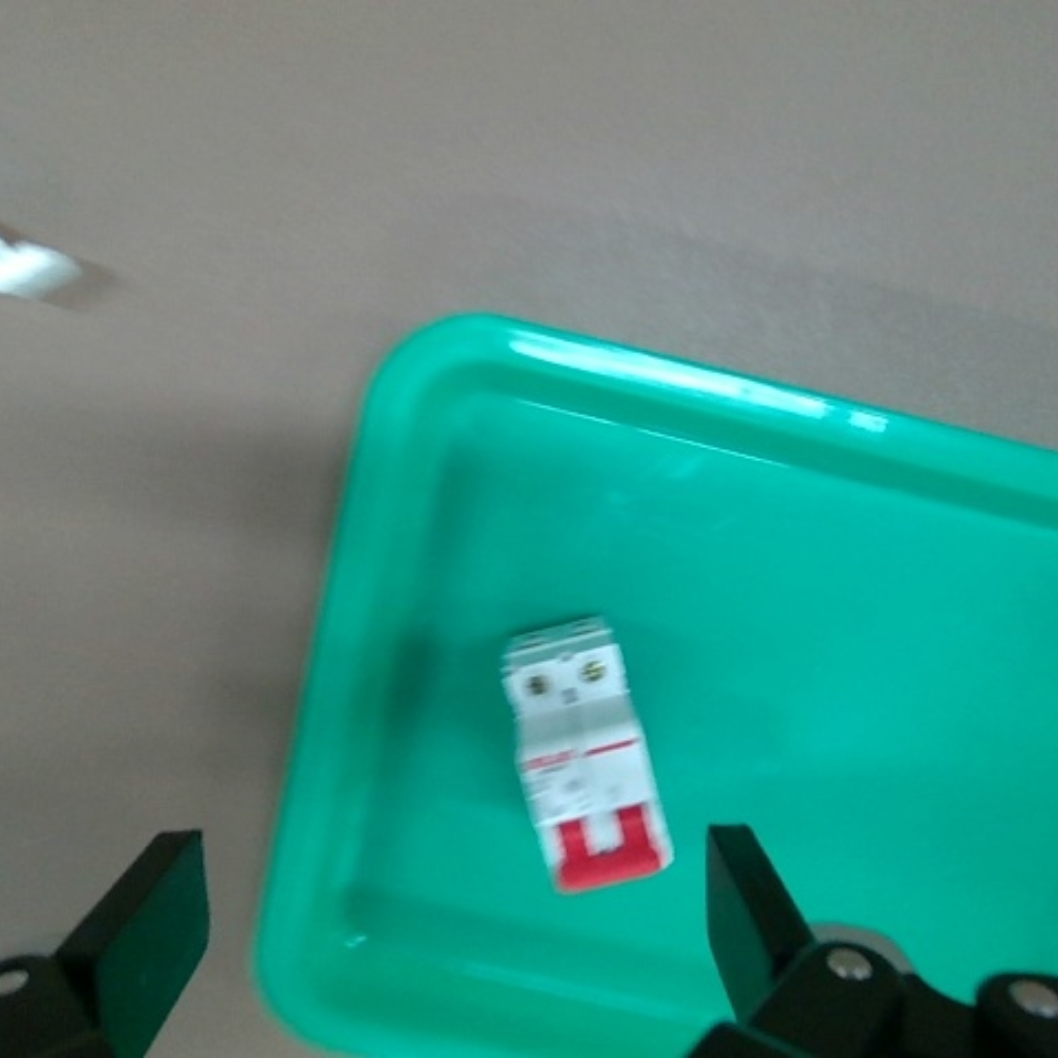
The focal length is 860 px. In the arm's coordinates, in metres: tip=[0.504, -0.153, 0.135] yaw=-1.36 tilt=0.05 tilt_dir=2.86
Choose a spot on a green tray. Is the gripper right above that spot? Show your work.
Green tray: pixel (915, 640)
Where the gripper would land: (486, 638)
Offset right in the image ≈ 0.151 m
Offset up in the image ≈ -0.002 m
Image right, in the arm's axes = (cos(yaw), sin(yaw)) = (cos(-1.36), sin(-1.36)) = (0.209, -0.978)
Image up, in the arm's axes = (-sin(yaw), cos(yaw)) = (0.978, 0.209)
Move = offset right × image right + offset up × image up = 0.151 × (0.209, -0.978) + (-0.002) × (0.978, 0.209) = (0.030, -0.148) m
New position = tip + move = (0.504, -0.153) + (0.030, -0.148) = (0.534, -0.301) m
Distance to move = √(0.030² + (-0.148)²) = 0.151 m
Lined up (within 0.02 m)? 0.151 ≥ 0.02, so no
